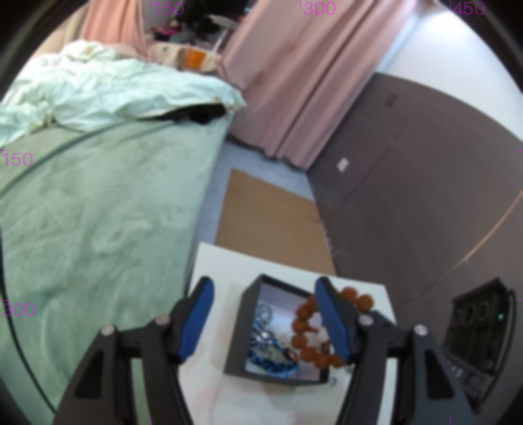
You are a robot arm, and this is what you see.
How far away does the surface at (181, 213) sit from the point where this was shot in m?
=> roughly 0.313 metres
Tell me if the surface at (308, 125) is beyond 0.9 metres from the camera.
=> yes
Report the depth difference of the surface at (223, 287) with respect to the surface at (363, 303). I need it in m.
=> roughly 0.101 metres
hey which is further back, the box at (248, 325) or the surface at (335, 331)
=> the box at (248, 325)
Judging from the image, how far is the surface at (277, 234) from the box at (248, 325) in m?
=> roughly 0.898 metres
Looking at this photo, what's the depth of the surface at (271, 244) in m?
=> roughly 1.016 metres
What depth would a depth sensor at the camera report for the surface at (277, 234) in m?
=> roughly 1.080 metres
